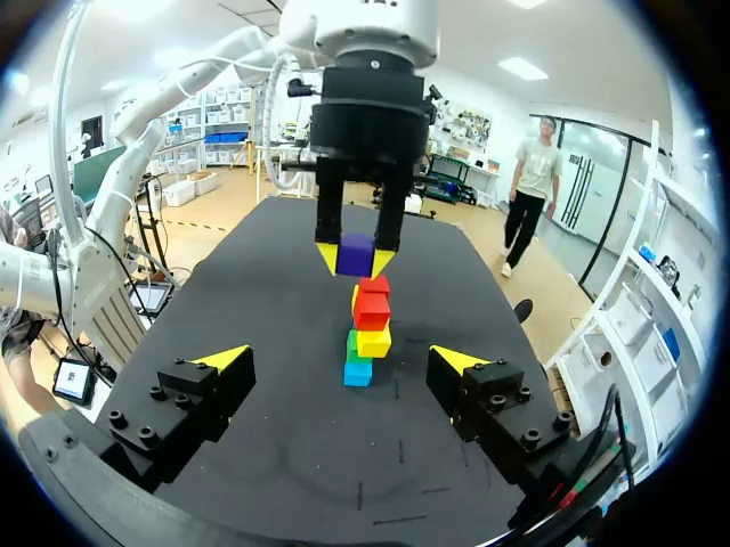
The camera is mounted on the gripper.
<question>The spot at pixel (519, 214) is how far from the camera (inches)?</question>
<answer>About 70.8 inches</answer>
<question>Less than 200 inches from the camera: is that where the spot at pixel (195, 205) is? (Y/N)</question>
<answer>Y</answer>
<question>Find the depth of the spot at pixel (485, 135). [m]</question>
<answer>About 3.717 meters</answer>
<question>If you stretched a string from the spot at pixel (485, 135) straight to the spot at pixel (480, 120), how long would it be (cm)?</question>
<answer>About 32.1 centimeters</answer>
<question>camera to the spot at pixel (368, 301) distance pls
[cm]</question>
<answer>About 24.3 centimeters</answer>
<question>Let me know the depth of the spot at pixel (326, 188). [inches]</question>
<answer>About 7.5 inches</answer>
